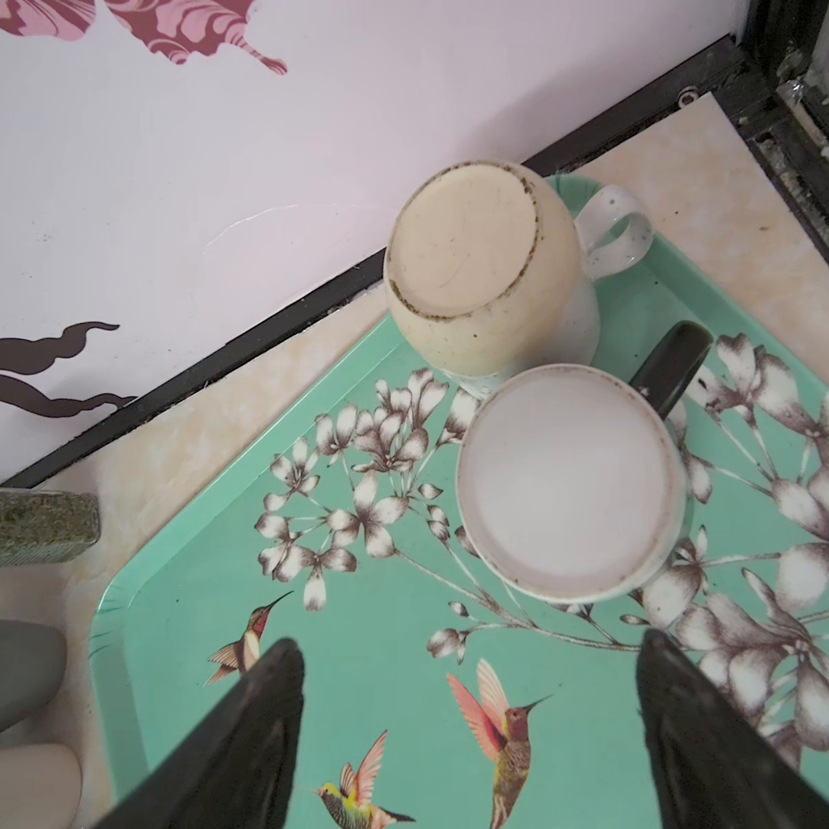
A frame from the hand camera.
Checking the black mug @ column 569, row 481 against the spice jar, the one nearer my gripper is the black mug.
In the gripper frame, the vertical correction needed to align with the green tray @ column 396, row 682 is 16 cm down.
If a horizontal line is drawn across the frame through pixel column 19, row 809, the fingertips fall above it.
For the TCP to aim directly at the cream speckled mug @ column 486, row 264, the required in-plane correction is 1 cm to the right and 5 cm up.
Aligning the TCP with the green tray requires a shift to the left.
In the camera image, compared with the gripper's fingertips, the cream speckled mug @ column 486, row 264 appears higher.
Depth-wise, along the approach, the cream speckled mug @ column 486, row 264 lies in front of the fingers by 12 cm.
